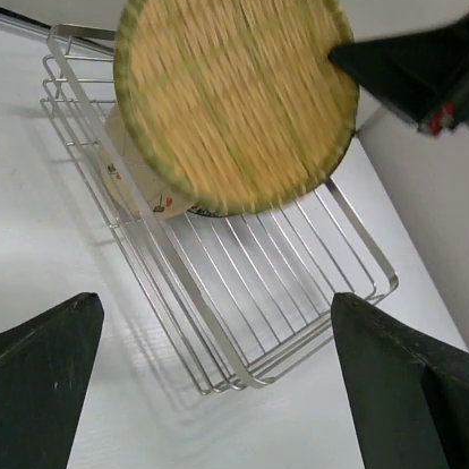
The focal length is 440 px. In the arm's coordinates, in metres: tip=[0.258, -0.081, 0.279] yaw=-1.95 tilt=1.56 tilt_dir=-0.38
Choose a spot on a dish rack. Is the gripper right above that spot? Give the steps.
Dish rack: pixel (240, 288)
Spot straight below the gripper: (21, 463)
Offset right in the picture ≈ 0.200 m
Offset up in the picture ≈ 0.229 m
Picture right, in the arm's axes = (cos(yaw), sin(yaw)) = (cos(-1.95), sin(-1.95)) = (-0.370, -0.929)
Picture up, in the arm's axes = (-sin(yaw), cos(yaw)) = (0.929, -0.370)
Move = offset right * picture right + offset up * picture up = 0.200 * (-0.370, -0.929) + 0.229 * (0.929, -0.370) = (0.139, -0.271) m
Target = tip + move = (0.258, -0.081) + (0.139, -0.271) = (0.397, -0.352) m
Distance to move = sqrt(0.139^2 + (-0.271)^2) = 0.305 m
Lined up (within 0.02 m)? 0.305 >= 0.02, so no
